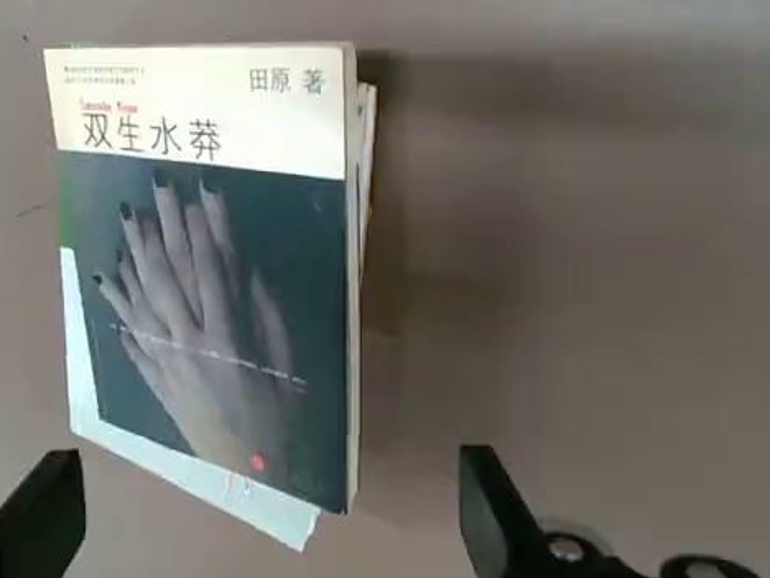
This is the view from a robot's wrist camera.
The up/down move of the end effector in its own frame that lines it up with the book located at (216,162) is 6.8 centimeters up.
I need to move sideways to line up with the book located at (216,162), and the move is 3.4 centimeters to the left.
